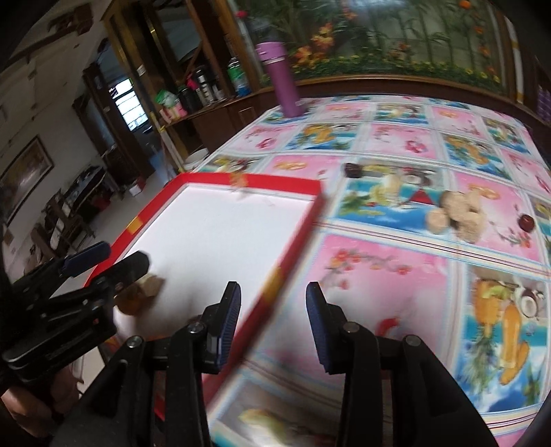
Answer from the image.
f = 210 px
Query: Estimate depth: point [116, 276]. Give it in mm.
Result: 108 millimeters
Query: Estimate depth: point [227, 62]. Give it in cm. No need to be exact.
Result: 120 centimeters
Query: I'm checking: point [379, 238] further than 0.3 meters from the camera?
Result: no
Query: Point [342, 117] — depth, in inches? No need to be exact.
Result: 16 inches
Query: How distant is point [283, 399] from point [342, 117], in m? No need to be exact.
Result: 0.50 meters
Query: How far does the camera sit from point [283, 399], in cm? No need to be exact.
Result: 11 centimeters
